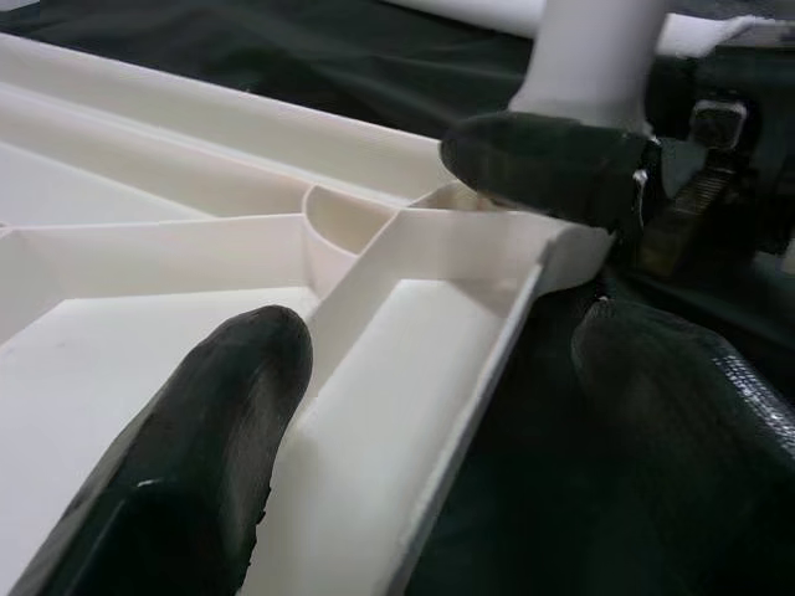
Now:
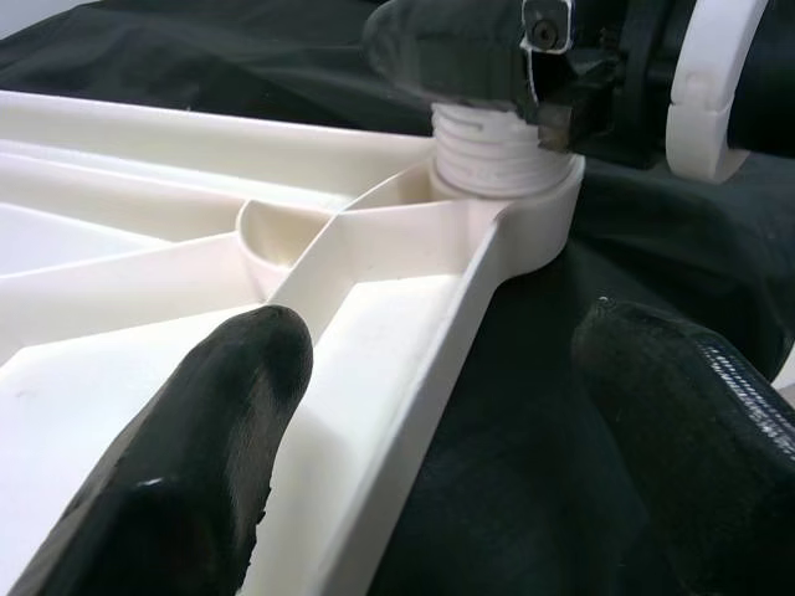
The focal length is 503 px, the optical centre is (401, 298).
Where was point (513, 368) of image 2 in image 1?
[543, 380]
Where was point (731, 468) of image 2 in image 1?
on the gripper
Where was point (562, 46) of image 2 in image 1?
moved
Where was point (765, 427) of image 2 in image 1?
on the gripper
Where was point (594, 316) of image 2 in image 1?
on the gripper
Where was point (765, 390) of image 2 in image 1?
on the gripper
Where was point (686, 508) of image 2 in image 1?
on the gripper
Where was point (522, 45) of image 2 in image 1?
moved
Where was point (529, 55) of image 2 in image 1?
moved
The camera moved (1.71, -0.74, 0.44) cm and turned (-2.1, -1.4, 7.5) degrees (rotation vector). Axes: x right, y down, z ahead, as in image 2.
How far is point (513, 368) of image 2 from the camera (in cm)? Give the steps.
Match in image 1: (543, 380)
Lens distortion: small
Corrected for the turn = (543, 380) rotated by (2.1, 1.4, -7.5) degrees = (564, 342)
Parallax in x = 564 − 513 = 51 px
Pixels from centre = 564 − 401 = 163 px
Depth = (focal length × move right − pixels from centre × move ahead) ÷ parallax = (503 × 1.71 − 163 × 0.44) ÷ 51 = (860.13 − 71.72) ÷ 51 = 788.41 ÷ 51 = 15.5 cm
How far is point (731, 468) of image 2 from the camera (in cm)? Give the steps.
Match in image 1: it moves with the camera, so can't triangulate
Depth by eye ≈ 6.0 cm
